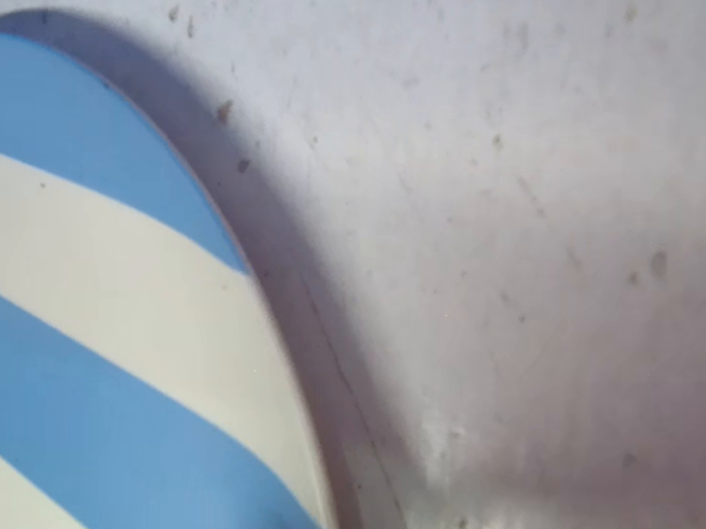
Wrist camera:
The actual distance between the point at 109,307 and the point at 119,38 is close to 4.6 centimetres.
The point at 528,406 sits 8.6 centimetres from the camera.
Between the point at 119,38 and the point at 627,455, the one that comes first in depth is the point at 627,455.
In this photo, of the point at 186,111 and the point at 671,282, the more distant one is the point at 186,111.
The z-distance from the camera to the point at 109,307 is 11.6 centimetres.
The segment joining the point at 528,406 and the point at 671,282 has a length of 2.2 centimetres.
